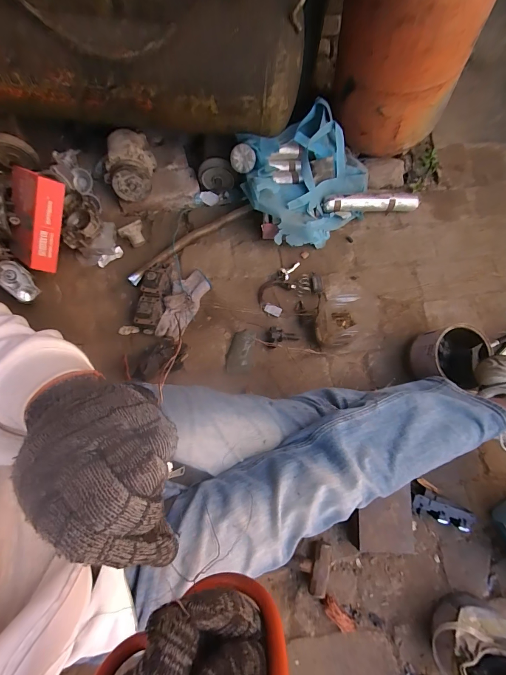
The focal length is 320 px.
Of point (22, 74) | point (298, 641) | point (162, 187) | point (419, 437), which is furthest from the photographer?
point (162, 187)

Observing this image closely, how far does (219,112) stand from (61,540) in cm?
91.0

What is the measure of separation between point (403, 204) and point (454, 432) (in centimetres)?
65.9

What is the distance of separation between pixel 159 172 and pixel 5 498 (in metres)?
0.956

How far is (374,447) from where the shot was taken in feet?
1.756

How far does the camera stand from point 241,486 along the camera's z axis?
478 mm

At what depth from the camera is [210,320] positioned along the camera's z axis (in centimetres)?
87.0

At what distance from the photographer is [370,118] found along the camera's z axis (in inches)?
33.91

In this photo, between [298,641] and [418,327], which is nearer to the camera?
[298,641]

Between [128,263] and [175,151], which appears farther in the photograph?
[175,151]

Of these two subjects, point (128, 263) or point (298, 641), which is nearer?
point (298, 641)

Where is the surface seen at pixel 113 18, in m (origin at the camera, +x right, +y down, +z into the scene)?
(-0.275, -0.627, 0.684)

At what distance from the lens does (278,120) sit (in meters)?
0.847

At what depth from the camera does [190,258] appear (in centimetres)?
92.6

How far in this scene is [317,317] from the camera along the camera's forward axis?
2.666 ft

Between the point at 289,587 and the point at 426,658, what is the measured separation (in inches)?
11.76

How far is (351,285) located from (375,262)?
9.9 centimetres

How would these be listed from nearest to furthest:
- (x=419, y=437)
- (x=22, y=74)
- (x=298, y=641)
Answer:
1. (x=419, y=437)
2. (x=298, y=641)
3. (x=22, y=74)

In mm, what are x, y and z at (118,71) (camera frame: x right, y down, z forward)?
(-292, -574, 742)

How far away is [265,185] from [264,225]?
97 millimetres

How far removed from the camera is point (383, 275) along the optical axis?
0.897 metres

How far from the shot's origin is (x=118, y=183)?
88.0 centimetres

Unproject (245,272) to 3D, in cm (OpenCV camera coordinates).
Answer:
(-2.1, -17.8, 90.9)
